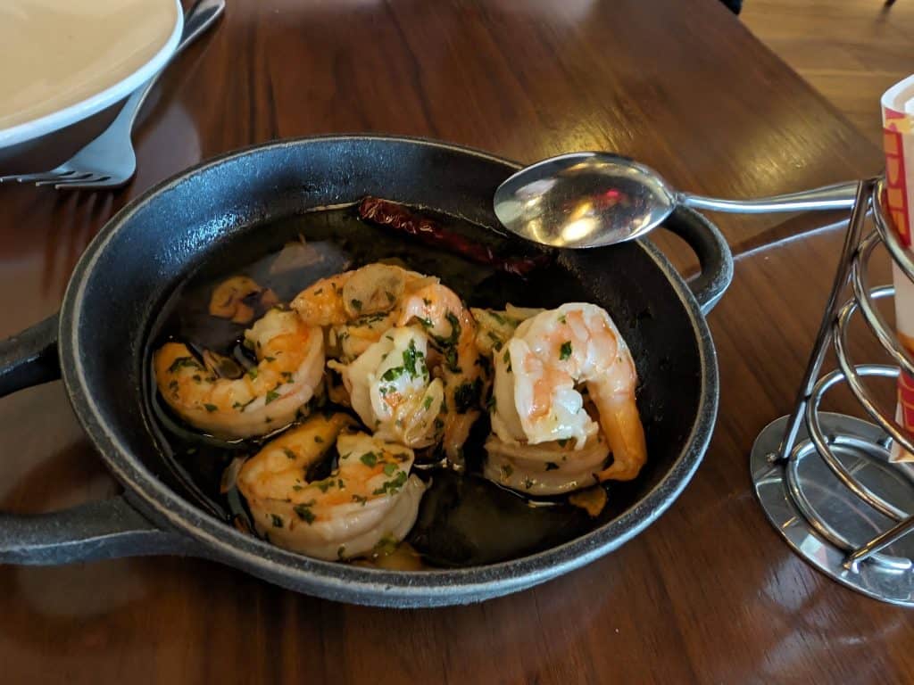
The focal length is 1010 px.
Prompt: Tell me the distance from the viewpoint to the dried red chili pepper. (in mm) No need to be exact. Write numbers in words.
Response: three hundred fifty-six millimetres

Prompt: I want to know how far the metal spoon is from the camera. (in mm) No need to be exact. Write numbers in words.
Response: three hundred fifty-three millimetres

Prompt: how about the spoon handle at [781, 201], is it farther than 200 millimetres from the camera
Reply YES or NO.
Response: YES

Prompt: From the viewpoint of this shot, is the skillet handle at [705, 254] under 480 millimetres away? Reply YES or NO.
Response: YES

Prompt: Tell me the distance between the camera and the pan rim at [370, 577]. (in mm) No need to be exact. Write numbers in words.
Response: two hundred thirty-nine millimetres

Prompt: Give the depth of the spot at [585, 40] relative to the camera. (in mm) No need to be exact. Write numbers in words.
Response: five hundred five millimetres

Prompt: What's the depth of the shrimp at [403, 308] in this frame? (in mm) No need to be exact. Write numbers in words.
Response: three hundred seven millimetres

